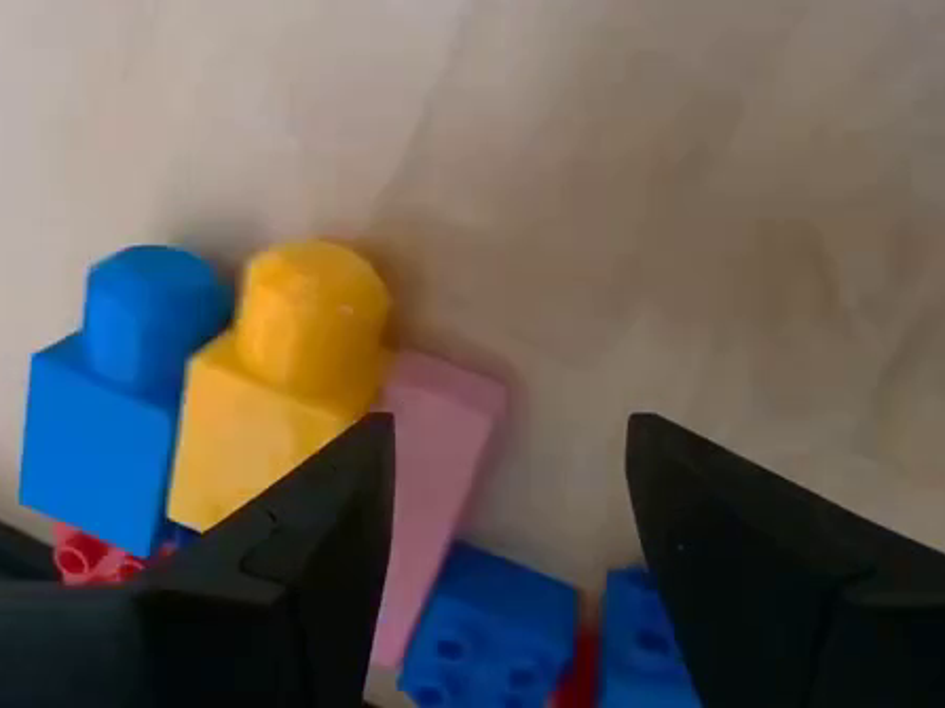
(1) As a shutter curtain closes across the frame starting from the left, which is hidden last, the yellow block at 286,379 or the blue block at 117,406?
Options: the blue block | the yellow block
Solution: the yellow block
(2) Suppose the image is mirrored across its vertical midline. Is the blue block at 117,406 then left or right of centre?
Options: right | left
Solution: right
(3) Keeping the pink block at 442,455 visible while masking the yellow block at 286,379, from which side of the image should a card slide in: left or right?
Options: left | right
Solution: left
